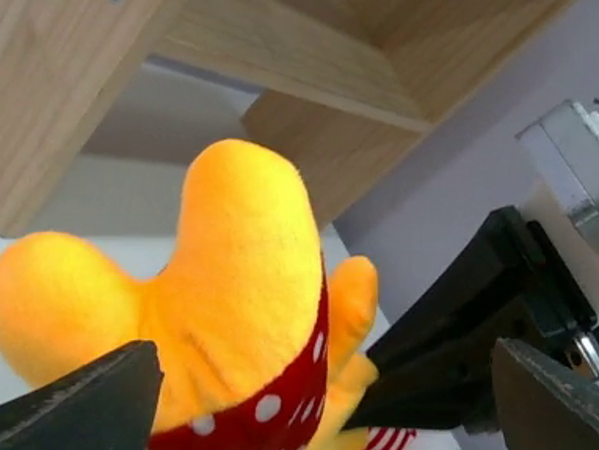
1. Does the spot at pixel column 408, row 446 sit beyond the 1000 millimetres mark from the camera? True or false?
False.
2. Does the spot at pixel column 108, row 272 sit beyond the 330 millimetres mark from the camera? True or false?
False.
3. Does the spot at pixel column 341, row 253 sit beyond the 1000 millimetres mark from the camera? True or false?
False.
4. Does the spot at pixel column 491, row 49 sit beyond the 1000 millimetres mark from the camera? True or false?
False.
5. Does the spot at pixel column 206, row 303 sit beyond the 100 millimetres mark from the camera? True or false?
True.
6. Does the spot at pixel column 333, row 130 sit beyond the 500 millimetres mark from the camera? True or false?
True.
